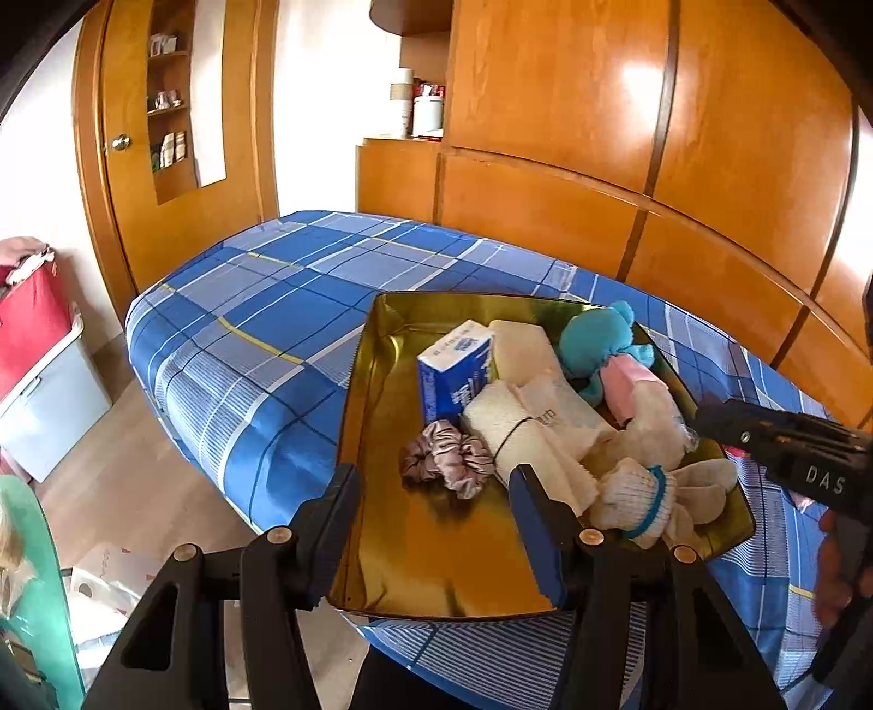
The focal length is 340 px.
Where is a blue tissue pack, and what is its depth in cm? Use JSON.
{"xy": [456, 371], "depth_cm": 20.4}
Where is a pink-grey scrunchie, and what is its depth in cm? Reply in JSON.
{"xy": [445, 459], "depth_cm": 19.4}
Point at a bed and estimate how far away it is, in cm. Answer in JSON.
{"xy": [262, 305], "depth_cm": 37.5}
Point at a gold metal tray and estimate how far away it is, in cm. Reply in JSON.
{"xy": [382, 382], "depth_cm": 29.3}
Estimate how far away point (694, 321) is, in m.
0.431
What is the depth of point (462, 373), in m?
0.208
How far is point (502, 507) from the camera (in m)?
0.211
